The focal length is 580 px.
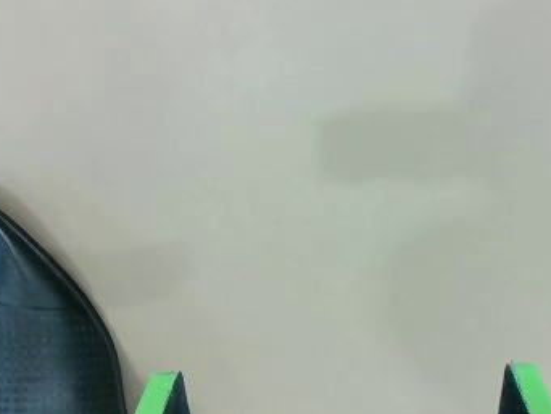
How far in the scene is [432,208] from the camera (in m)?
0.286

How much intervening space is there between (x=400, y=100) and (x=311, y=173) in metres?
0.056

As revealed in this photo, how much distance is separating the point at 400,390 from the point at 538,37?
212 mm

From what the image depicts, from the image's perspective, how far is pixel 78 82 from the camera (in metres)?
0.294

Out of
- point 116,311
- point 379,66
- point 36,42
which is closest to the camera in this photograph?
point 379,66

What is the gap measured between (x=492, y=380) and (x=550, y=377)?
0.117ft

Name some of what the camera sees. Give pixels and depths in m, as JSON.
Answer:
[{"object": "black perforated shoe", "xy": [39, 331], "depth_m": 0.312}, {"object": "tan table", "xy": [306, 58], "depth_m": 0.270}]

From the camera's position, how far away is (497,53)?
9.96 inches

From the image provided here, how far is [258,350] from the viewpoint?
0.335 meters

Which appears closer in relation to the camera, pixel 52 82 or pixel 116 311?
pixel 52 82

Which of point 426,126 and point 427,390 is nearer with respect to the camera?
point 426,126

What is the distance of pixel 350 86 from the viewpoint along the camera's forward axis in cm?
27.1

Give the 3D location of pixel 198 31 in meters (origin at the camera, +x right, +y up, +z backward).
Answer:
(-0.038, 0.084, -0.274)

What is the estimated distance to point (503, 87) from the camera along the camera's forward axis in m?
0.258

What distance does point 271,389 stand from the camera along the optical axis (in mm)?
343

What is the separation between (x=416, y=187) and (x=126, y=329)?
0.630 feet

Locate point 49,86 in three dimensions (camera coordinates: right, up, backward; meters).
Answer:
(-0.123, 0.065, -0.297)

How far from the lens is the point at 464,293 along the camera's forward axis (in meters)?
0.299
